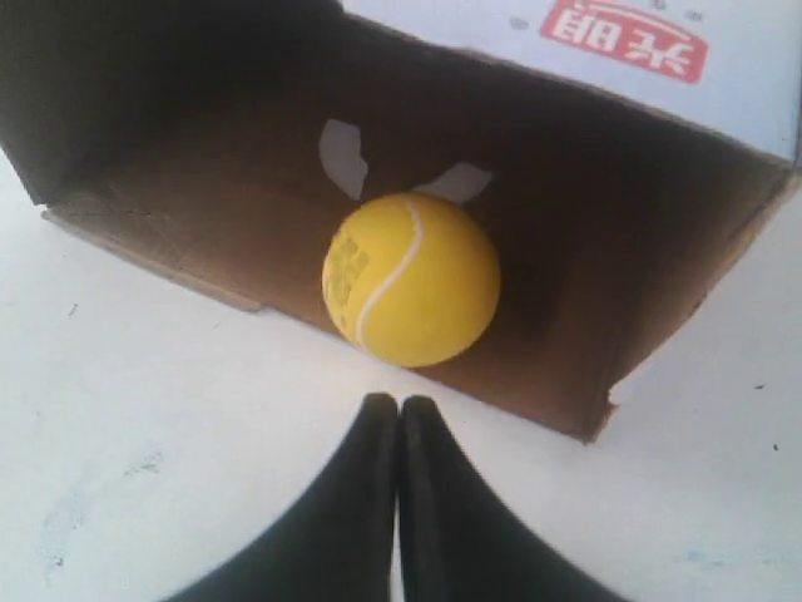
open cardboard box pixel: (627, 276)
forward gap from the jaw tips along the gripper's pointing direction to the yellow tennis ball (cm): 5.1
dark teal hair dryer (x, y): not in this picture
